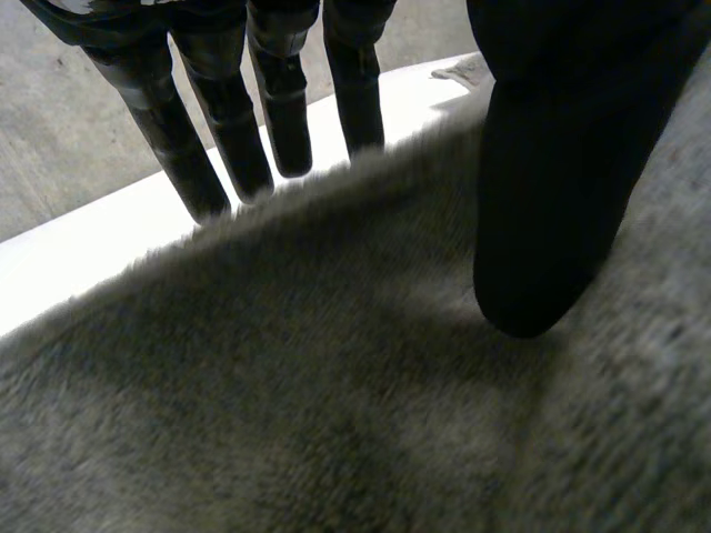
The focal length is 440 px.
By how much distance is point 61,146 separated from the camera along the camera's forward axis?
1.666 feet

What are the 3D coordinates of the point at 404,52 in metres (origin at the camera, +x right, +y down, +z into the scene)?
(0.102, -0.459, 0.914)

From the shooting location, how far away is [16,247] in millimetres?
456

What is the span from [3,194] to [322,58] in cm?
52.0

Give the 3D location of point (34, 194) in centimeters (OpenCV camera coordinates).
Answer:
(-36.9, -8.7, 49.6)

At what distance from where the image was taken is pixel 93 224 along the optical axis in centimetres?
46.8

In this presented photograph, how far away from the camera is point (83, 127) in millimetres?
521

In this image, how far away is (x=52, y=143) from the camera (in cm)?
50.1

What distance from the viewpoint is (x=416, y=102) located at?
671 mm

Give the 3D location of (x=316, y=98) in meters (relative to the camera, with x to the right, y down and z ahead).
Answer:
(-0.071, -0.302, 0.763)

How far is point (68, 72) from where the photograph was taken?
50.2 centimetres

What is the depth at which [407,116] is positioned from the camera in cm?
63.4

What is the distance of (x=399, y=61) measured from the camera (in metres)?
0.91
